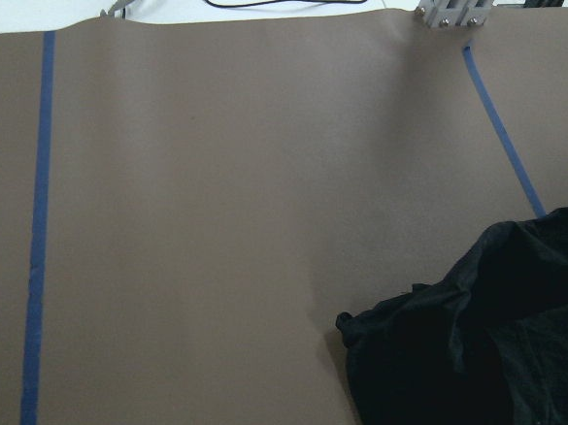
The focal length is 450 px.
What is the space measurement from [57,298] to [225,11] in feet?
1.465

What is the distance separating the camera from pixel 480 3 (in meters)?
0.453

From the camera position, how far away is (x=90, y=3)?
0.580m

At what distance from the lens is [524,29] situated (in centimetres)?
49.0

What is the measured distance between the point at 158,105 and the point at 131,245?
13.2 centimetres

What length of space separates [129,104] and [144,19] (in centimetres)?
24.8

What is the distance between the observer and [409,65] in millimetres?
446

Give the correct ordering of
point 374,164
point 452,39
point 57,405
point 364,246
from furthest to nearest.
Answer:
point 452,39 → point 374,164 → point 364,246 → point 57,405

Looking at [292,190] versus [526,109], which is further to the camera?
[526,109]

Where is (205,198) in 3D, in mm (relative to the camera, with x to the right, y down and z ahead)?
(-62, -11, 356)

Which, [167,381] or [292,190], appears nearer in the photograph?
[167,381]

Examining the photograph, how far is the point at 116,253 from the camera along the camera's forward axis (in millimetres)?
327

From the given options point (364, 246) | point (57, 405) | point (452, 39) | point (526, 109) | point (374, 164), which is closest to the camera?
point (57, 405)

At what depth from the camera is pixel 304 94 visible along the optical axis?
415 mm

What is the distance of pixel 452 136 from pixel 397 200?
0.092 m

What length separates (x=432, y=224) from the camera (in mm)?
368

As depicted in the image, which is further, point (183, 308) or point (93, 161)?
point (93, 161)

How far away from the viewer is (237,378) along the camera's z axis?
29.8 centimetres

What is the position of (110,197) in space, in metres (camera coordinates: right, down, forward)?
(-0.134, -0.012, 0.347)

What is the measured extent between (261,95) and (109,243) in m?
0.185

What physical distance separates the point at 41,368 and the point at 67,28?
30.3cm

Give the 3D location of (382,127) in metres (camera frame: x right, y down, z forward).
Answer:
(0.088, -0.076, 0.408)

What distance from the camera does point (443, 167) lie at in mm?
396
